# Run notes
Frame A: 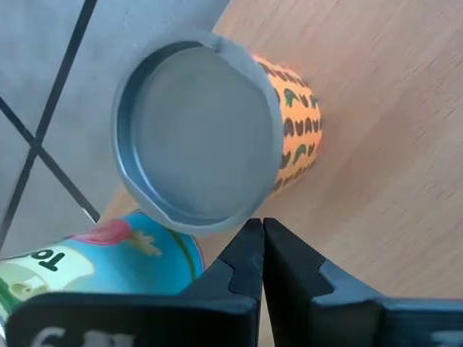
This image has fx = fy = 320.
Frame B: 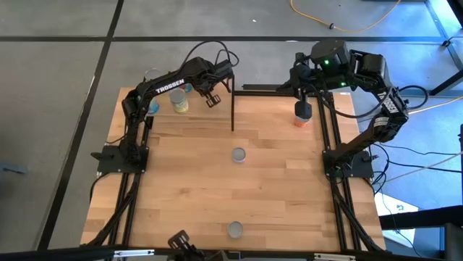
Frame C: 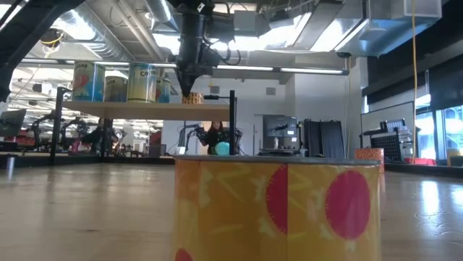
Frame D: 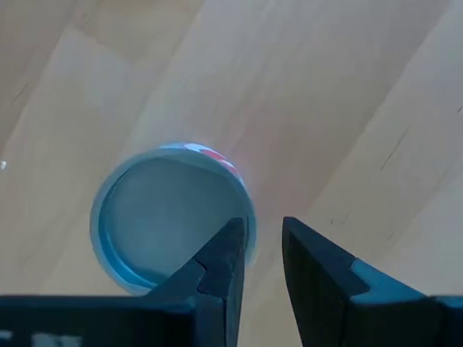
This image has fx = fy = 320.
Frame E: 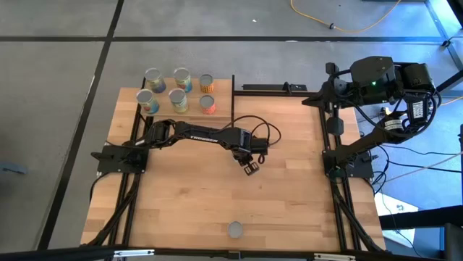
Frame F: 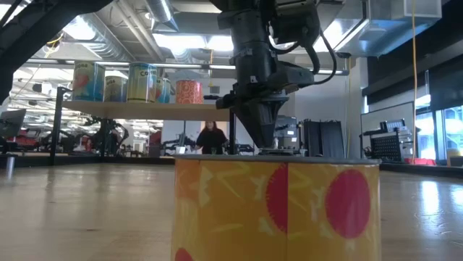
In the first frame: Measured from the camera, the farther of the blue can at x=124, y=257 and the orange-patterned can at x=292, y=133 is the blue can.
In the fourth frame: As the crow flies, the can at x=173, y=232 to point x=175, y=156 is 33 mm.
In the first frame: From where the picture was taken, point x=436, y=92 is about 116 mm away.
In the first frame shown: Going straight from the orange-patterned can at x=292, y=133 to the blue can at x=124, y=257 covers 93 mm.
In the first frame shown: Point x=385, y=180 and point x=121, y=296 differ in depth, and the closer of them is point x=121, y=296.
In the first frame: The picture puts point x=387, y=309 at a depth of 35 mm.
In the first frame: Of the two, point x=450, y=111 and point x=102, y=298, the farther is point x=450, y=111.
